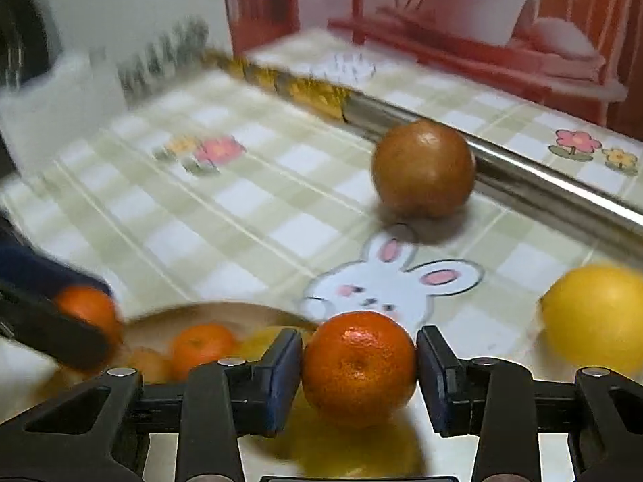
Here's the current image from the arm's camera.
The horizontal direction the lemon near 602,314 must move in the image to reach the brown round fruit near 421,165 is left.
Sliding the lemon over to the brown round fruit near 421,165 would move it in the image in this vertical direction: up.
